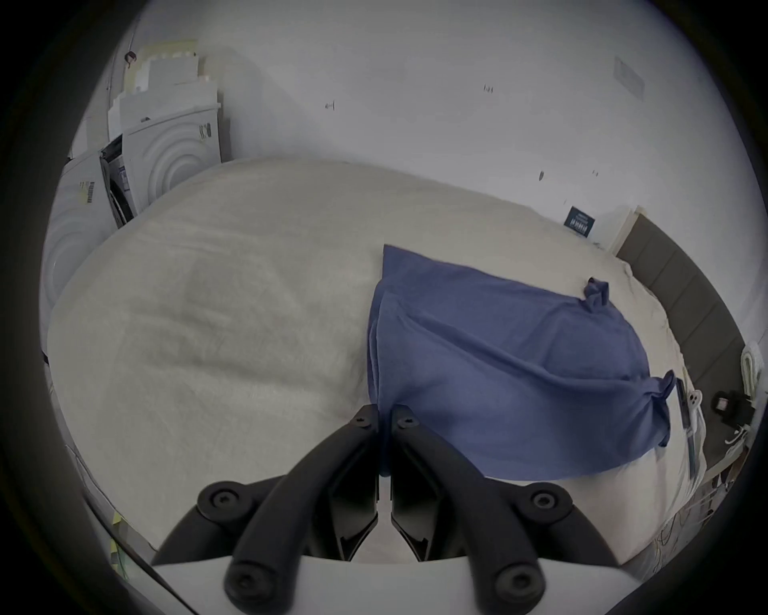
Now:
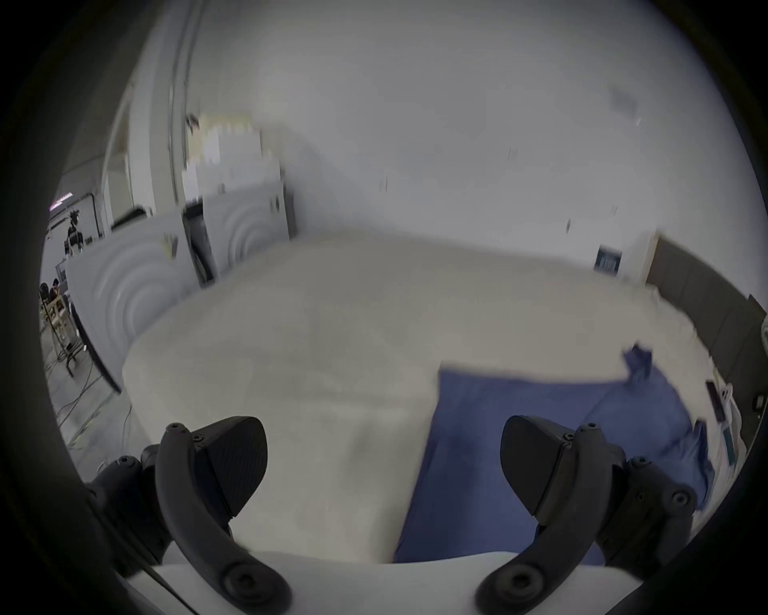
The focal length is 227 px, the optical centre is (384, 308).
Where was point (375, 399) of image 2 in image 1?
[241, 370]
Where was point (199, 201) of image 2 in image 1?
[120, 136]
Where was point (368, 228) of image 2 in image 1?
[307, 153]
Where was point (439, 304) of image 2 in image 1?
[366, 233]
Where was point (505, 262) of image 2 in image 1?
[463, 198]
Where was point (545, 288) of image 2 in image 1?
[508, 233]
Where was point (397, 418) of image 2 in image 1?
[266, 404]
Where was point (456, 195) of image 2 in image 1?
[414, 121]
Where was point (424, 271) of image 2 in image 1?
[358, 196]
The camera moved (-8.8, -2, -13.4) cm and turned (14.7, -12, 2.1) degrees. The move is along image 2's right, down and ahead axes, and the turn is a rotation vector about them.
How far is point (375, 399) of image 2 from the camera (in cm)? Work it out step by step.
In image 1: (241, 370)
Lens distortion: too large to triangulate
Depth by eye ≈ 33.8 cm
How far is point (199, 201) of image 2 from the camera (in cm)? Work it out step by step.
In image 1: (120, 136)
Lens distortion: too large to triangulate
Depth by eye ≈ 70.3 cm
